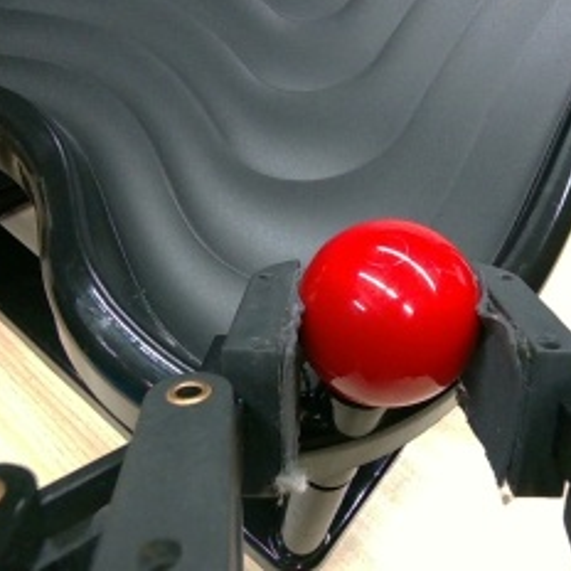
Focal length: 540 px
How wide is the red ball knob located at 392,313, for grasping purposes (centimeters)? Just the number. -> 2.9
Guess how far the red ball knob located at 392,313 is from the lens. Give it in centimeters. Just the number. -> 8.3
